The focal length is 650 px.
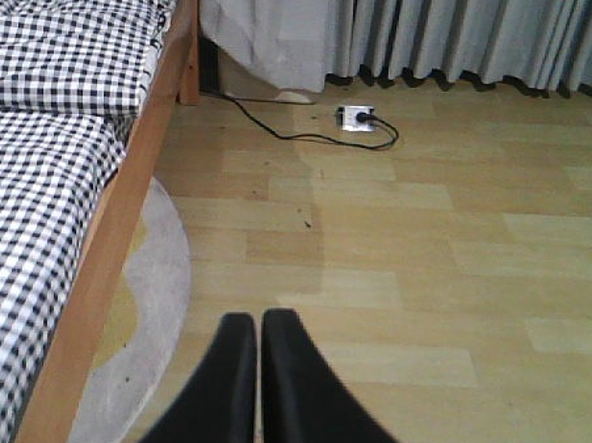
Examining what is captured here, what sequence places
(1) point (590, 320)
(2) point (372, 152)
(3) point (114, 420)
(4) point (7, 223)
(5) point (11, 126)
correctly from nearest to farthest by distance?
(4) point (7, 223), (5) point (11, 126), (3) point (114, 420), (1) point (590, 320), (2) point (372, 152)

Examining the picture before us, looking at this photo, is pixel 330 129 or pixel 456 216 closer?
pixel 456 216

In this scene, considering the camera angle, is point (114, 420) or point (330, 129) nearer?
point (114, 420)

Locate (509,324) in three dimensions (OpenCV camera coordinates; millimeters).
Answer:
(462, 222, 1460)

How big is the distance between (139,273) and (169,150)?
563 millimetres

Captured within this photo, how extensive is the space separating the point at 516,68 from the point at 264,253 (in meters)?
1.329

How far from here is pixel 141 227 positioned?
1592mm

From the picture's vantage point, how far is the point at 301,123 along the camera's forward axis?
6.936 ft

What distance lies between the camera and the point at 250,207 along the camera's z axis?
172.7 cm

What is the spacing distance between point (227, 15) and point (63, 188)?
4.132 feet

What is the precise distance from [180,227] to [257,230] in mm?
196

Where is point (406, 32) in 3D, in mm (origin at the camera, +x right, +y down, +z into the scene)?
(378, -653, 2243)

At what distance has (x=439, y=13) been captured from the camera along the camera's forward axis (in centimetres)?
222.5

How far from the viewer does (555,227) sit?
1758 mm

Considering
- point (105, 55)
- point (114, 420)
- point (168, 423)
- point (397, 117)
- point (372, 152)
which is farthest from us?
point (397, 117)

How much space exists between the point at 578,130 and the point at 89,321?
5.970ft

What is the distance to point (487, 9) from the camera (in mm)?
2233

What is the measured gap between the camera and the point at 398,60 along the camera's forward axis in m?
2.293

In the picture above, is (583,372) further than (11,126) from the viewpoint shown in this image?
Yes

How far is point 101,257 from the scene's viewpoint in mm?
991

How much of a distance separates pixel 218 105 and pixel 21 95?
1183 millimetres

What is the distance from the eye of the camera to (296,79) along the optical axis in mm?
2141

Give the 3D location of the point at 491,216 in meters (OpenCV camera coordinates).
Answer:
(0.519, -0.014, 1.777)
